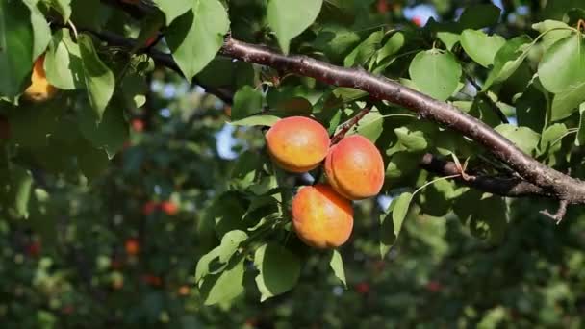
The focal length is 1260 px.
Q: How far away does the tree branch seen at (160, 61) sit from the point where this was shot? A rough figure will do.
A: 114 cm
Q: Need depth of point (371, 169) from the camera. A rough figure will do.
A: 96 cm
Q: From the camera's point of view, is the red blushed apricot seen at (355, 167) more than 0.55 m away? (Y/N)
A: Y
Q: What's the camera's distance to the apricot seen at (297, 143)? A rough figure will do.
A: 94 cm
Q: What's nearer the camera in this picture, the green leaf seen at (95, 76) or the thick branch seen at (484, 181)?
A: The green leaf
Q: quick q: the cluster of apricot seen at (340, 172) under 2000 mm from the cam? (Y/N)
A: Y
